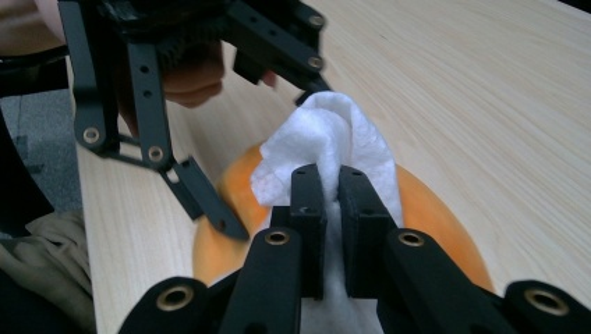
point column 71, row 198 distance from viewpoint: 102.0 centimeters
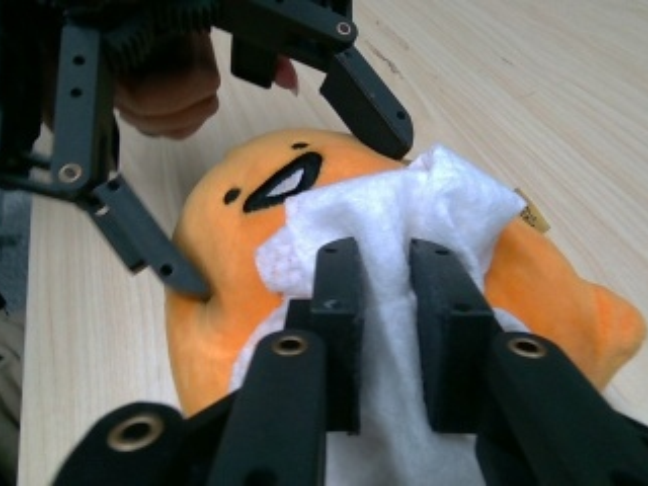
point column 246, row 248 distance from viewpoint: 11.3 centimeters
